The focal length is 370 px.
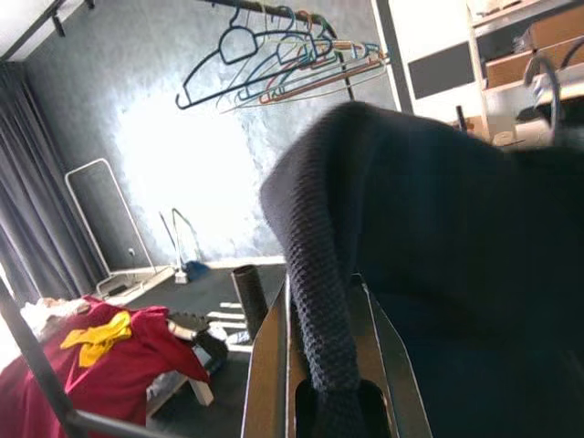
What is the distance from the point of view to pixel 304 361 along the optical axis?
0.065m

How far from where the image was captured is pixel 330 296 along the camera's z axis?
6.7 cm

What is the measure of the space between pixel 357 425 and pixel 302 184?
0.044 metres

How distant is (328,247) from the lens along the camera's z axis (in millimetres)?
70

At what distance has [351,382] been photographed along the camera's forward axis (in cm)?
6.1

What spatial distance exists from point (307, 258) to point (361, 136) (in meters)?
0.031

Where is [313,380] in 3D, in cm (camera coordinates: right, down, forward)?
(0.3, 2.8, 6.3)

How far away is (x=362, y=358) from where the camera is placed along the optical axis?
6.6cm

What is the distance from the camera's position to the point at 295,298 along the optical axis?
70 mm

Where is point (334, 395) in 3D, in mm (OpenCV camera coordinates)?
(6, 29, 61)

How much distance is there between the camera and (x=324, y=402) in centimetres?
6.0

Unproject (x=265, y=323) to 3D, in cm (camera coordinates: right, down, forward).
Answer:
(-0.6, 2.1, 7.3)

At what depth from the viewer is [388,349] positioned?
69 millimetres

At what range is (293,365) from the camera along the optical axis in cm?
6.5
